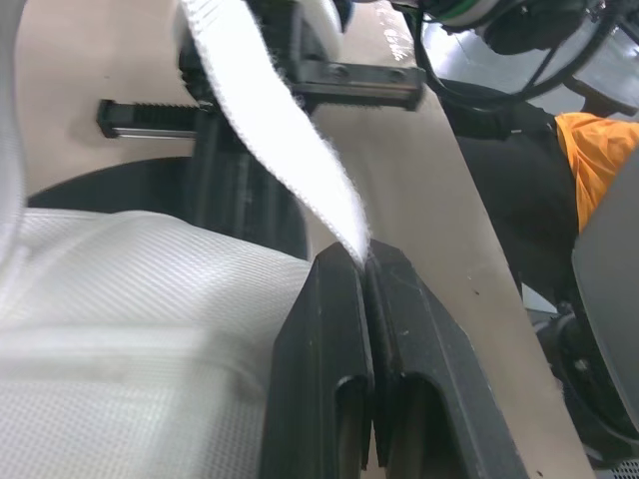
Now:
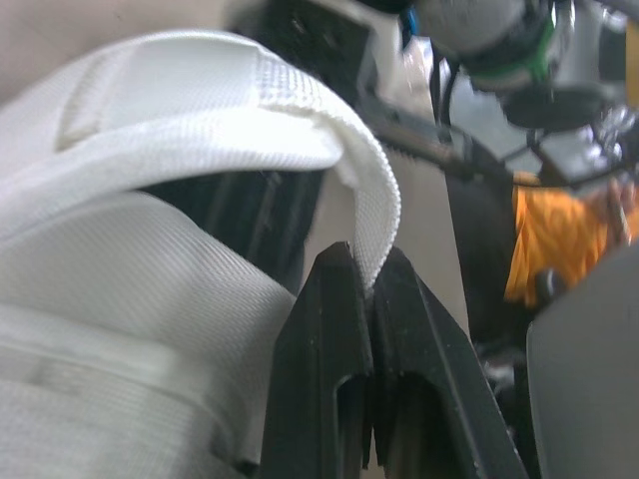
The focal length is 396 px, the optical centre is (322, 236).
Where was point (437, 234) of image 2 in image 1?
[448, 182]
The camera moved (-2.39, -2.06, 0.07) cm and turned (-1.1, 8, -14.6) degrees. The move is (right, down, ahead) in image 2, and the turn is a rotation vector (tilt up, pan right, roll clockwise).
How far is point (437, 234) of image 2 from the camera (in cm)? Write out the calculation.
In image 1: (448, 182)
Lens distortion: small
Without the rotation = (448, 182) rotated by (1.1, -8, 14.6) degrees = (400, 202)
Shift in x = 400 - 437 = -37 px
Pixels from centre = 400 - 322 = 78 px
Depth = (focal length * move right - pixels from centre * move ahead) / shift = (396 * (-2.39) - 78 * 0.07) / (-37) = (-946.44 - 5.46) / (-37) = -951.9 / (-37) = 25.7 cm
